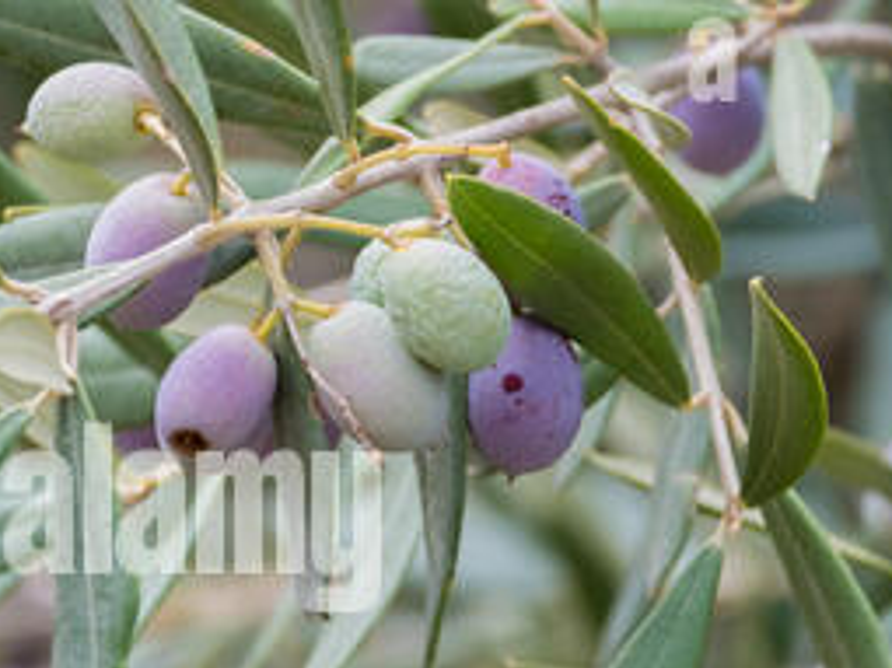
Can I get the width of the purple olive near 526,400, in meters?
Around 0.014 m, I'd say.

